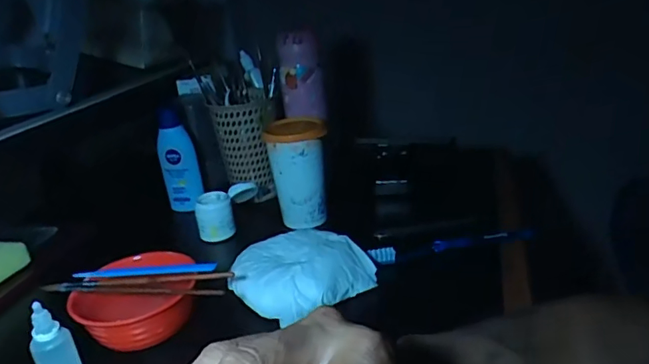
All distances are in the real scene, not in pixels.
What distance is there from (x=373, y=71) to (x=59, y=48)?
1.691 feet

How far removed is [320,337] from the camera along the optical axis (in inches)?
8.48

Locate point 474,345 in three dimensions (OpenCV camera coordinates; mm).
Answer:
(83, 91, 288)

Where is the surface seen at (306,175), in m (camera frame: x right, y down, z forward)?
(-0.020, -0.007, 0.603)

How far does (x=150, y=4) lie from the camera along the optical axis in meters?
0.759

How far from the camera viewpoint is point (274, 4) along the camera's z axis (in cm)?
97.4

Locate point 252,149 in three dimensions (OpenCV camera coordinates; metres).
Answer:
(-0.097, -0.043, 0.694)

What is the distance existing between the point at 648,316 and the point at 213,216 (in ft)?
1.451

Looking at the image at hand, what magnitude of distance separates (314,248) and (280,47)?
0.303 m

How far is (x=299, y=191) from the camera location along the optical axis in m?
0.613

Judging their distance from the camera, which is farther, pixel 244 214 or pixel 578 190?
pixel 578 190

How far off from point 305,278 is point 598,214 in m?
0.742

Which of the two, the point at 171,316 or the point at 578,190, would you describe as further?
the point at 578,190

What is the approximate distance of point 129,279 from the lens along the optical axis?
0.466 meters

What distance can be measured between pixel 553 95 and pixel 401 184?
0.480m

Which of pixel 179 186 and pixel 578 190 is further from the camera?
pixel 578 190

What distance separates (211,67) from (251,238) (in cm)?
26.1

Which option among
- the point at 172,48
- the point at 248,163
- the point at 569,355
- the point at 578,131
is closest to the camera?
the point at 569,355

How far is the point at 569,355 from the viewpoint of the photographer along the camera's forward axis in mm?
314

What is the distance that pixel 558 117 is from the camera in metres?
0.931

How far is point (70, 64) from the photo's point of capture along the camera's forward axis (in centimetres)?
57.7

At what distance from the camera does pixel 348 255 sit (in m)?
0.506

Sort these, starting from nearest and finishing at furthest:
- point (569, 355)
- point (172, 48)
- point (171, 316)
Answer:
point (569, 355), point (171, 316), point (172, 48)
